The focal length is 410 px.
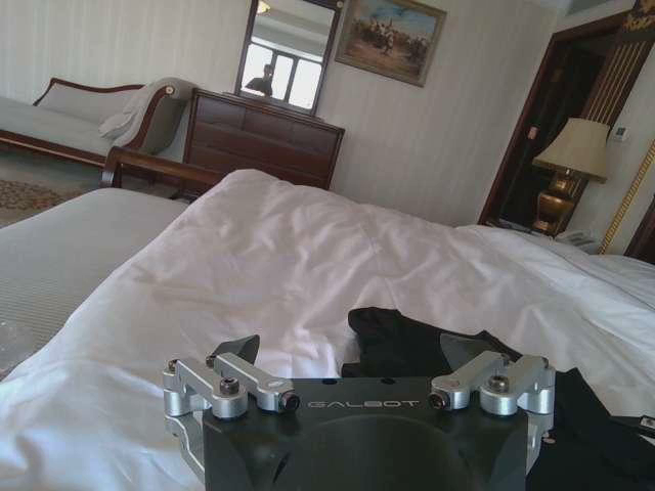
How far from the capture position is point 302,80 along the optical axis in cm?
336.3

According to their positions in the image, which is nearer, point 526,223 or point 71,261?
point 71,261

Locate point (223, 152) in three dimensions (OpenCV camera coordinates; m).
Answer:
(-0.801, -0.747, 3.067)

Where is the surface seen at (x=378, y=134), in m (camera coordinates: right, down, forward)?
(0.437, -1.036, 3.586)

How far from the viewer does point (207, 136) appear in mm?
3017

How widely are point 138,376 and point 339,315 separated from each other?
35.3 cm

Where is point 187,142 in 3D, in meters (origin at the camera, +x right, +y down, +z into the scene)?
(-1.059, -0.814, 3.021)

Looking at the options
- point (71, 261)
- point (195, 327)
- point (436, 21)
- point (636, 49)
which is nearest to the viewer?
point (195, 327)

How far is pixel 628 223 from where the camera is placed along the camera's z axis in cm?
223.3

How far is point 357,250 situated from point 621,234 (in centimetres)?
200.3

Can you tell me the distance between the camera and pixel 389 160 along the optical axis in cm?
366.8

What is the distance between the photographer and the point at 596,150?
7.700ft

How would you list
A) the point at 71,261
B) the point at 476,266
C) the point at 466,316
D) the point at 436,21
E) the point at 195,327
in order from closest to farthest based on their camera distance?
1. the point at 195,327
2. the point at 466,316
3. the point at 71,261
4. the point at 476,266
5. the point at 436,21

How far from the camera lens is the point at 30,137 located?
267.5 centimetres

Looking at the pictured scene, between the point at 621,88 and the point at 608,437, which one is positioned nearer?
the point at 608,437

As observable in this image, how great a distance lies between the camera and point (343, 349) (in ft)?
1.774

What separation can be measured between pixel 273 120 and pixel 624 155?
90.56 inches

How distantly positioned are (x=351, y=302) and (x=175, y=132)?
3.029m

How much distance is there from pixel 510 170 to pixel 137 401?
3828 millimetres

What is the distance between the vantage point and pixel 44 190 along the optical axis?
8.461 ft

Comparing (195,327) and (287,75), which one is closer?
(195,327)

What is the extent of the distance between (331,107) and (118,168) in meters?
2.234

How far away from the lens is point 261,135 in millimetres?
3045
